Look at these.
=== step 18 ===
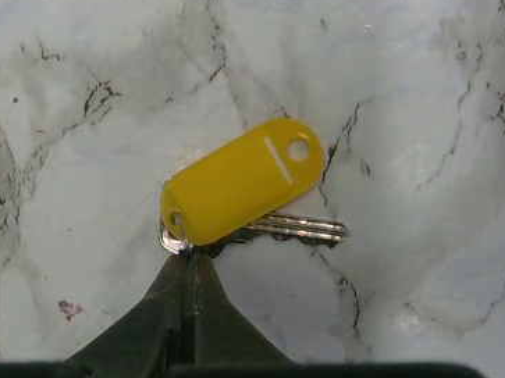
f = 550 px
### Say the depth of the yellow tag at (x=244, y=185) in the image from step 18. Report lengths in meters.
0.147

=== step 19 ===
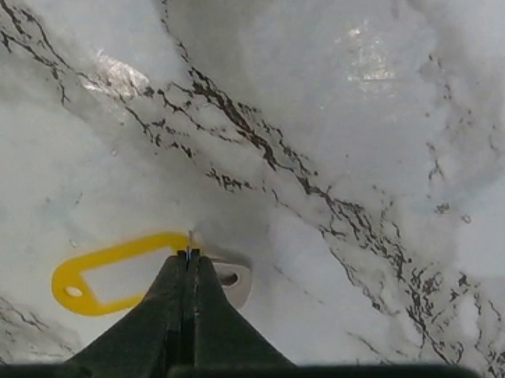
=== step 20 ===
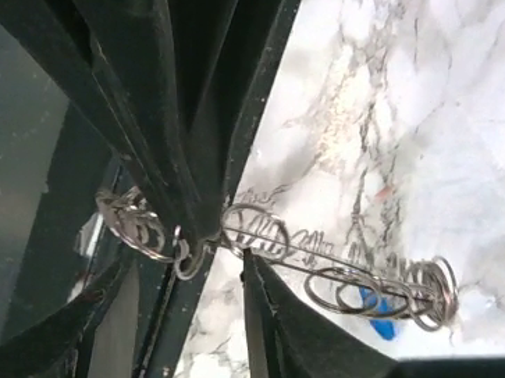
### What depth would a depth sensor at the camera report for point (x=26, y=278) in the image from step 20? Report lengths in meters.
0.418

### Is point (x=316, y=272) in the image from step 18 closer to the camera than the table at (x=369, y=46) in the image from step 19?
No

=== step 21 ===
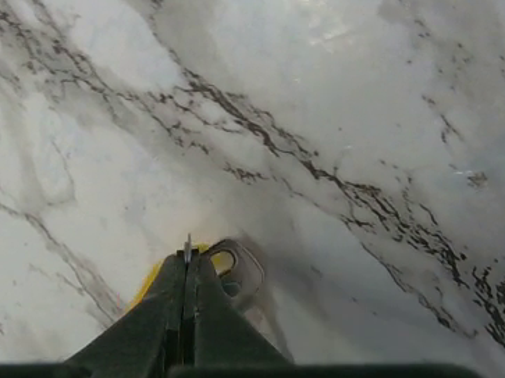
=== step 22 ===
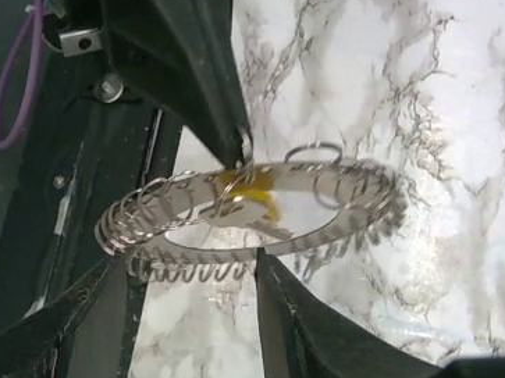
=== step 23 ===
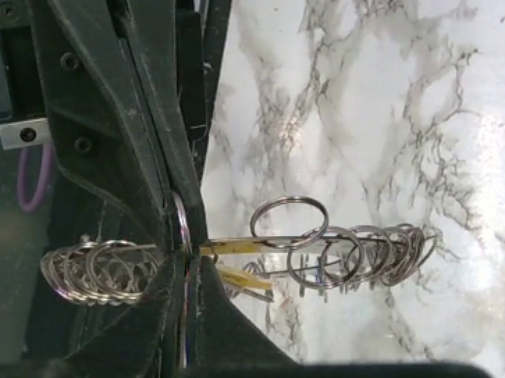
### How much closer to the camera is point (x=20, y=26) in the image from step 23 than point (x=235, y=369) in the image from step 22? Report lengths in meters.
0.250

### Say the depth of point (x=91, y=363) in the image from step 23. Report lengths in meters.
0.077

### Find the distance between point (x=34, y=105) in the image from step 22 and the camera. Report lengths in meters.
0.531

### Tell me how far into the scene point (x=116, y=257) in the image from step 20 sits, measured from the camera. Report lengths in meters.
0.394

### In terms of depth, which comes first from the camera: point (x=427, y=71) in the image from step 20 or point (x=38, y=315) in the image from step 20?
point (x=427, y=71) in the image from step 20

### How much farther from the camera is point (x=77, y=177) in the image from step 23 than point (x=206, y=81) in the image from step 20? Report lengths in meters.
0.064

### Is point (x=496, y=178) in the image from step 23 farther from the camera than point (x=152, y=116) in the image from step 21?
Yes

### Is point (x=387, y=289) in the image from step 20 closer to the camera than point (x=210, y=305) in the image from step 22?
Yes

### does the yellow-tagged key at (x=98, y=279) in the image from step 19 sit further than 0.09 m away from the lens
Yes

